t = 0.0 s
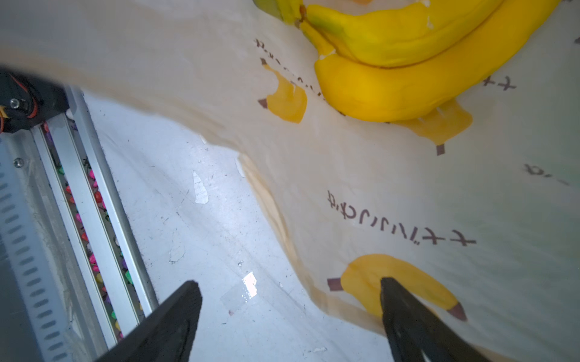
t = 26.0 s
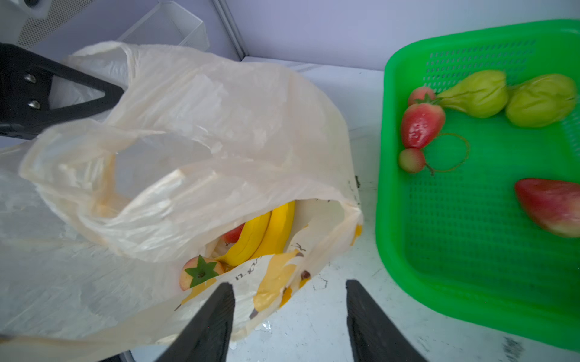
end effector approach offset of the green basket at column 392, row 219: 4.8 in
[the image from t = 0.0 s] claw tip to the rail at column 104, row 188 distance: 8.6 in
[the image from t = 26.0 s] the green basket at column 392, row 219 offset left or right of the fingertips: 4.8 in to the right
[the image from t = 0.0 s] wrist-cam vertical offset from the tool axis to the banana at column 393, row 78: 3.1 in up
